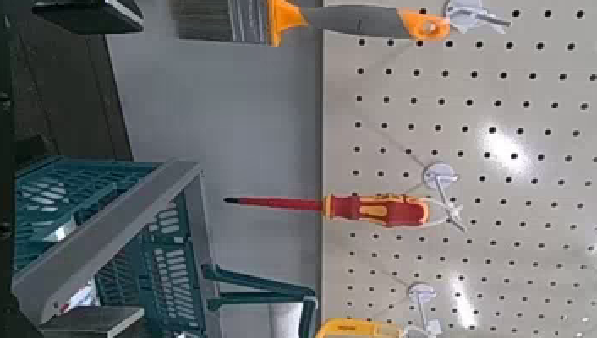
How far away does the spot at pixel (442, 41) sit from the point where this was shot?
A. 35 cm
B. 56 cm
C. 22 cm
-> A.
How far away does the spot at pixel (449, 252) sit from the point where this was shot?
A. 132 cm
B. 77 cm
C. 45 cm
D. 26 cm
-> C.
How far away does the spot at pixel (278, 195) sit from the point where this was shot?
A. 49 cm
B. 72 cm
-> A.
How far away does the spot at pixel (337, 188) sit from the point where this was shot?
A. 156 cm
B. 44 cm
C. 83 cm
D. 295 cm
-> B.
